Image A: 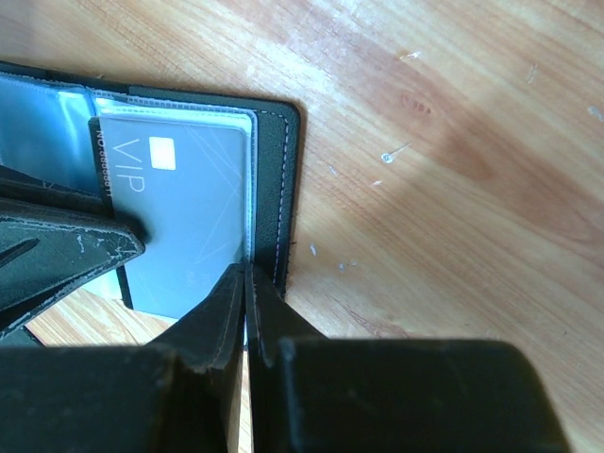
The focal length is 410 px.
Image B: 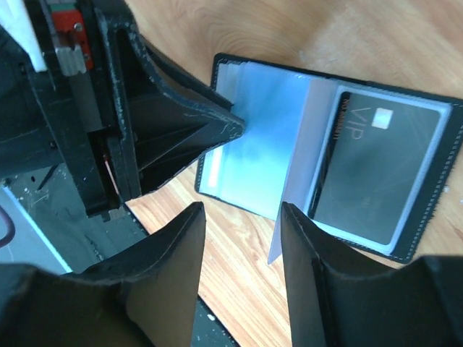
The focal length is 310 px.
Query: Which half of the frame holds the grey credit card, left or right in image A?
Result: left
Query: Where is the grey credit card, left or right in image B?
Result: right
